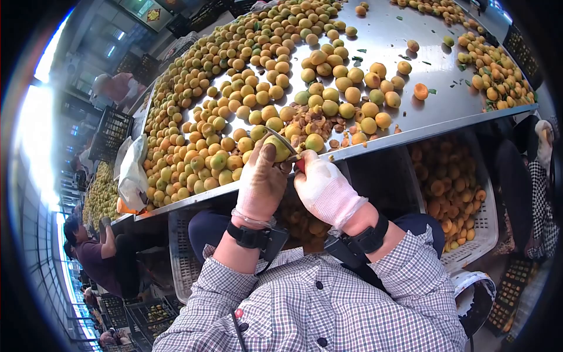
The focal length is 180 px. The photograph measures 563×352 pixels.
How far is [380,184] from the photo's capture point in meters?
0.674

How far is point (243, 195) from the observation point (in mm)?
292

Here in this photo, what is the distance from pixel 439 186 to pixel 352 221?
49.1 cm

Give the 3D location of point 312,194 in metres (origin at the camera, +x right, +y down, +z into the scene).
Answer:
(0.033, 0.017, 0.249)

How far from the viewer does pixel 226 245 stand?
28.8 cm

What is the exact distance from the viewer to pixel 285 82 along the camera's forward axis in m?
0.504

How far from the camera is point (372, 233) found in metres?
0.221

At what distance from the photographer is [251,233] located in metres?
0.292

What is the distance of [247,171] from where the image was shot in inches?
11.82

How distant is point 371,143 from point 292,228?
50.0 centimetres

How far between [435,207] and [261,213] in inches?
23.35

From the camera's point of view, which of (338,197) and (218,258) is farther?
(218,258)

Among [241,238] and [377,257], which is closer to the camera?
[377,257]

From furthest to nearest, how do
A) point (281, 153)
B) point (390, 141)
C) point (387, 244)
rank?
point (390, 141)
point (281, 153)
point (387, 244)

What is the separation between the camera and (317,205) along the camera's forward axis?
250 millimetres

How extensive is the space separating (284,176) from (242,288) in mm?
229

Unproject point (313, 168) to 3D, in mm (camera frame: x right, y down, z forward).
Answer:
(34, -20, 259)

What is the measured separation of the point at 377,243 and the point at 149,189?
0.787 meters

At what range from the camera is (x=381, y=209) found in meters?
0.686

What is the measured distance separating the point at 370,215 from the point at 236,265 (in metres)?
0.235

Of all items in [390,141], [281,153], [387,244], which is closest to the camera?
[387,244]

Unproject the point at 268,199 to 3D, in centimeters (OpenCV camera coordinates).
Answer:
(-3.4, 2.8, 29.6)
